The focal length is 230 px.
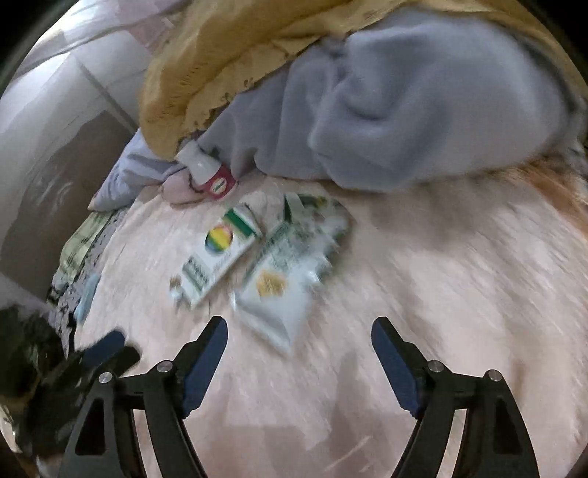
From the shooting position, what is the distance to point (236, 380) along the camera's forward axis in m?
0.177

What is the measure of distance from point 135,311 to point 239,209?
0.860ft

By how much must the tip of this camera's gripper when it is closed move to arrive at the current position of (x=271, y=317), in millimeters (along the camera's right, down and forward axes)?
(-18, 6, 32)

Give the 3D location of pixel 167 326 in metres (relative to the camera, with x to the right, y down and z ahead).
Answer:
(-0.170, 0.088, 0.257)

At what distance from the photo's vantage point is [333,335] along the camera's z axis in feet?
0.510

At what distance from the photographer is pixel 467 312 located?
4.30 inches

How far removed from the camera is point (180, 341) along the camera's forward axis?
23.2 cm

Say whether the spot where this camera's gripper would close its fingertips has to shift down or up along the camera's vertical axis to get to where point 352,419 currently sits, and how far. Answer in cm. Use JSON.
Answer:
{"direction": "down", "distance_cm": 6.7}

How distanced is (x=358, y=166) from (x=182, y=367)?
151mm

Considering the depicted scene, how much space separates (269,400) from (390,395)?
3.64 inches

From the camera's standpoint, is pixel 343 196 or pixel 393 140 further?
pixel 343 196

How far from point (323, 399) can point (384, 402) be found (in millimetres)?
43

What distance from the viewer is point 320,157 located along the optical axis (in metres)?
0.154

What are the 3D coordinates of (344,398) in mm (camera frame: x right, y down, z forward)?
(32, 91, 128)

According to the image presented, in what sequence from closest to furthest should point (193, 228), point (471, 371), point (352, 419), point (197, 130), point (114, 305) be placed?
1. point (471, 371)
2. point (352, 419)
3. point (197, 130)
4. point (193, 228)
5. point (114, 305)

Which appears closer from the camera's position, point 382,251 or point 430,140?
point 430,140

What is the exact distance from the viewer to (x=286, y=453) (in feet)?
0.399

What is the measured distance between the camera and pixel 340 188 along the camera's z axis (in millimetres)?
214

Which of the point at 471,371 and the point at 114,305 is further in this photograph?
the point at 114,305

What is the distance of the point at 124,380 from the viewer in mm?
61

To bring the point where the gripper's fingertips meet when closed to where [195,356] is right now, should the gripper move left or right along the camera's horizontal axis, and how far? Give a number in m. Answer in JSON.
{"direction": "left", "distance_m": 0.041}

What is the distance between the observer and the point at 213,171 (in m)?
0.308

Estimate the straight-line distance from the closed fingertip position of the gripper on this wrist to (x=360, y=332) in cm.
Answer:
4.8

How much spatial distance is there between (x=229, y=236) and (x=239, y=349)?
11.5 cm

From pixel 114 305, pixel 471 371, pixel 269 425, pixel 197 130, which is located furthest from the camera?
pixel 114 305

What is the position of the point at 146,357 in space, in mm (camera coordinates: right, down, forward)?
(-207, 136, 244)

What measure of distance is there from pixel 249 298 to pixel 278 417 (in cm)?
9.9
